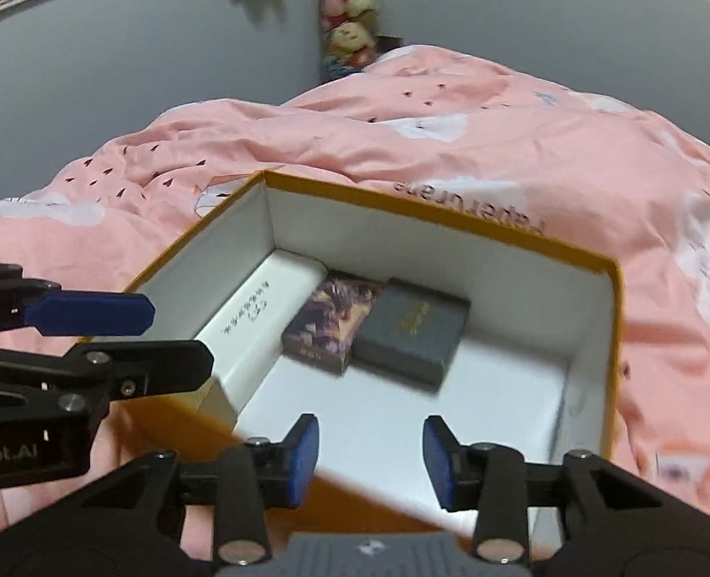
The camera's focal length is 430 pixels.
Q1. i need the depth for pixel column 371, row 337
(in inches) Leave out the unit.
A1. 13.1

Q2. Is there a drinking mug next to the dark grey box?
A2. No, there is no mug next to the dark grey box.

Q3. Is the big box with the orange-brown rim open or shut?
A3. The big box is open at the top.

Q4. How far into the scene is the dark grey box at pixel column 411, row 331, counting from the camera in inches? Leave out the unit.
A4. 13.2

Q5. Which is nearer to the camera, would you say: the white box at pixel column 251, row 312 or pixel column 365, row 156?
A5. white box at pixel column 251, row 312

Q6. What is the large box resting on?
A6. Pink patterned bedding

